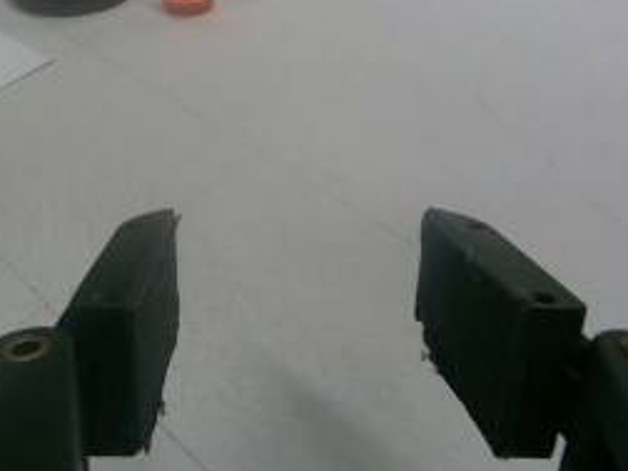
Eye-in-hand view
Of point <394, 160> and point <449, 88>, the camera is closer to point <394, 160>.
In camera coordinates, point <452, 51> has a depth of 25.7 cm.
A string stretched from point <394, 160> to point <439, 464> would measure 10.8 cm.
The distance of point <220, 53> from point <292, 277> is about 12.9 cm.
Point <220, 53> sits 24.3 cm from the camera.
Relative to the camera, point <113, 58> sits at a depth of 23.5 cm.
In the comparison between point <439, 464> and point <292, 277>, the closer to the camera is point <439, 464>.
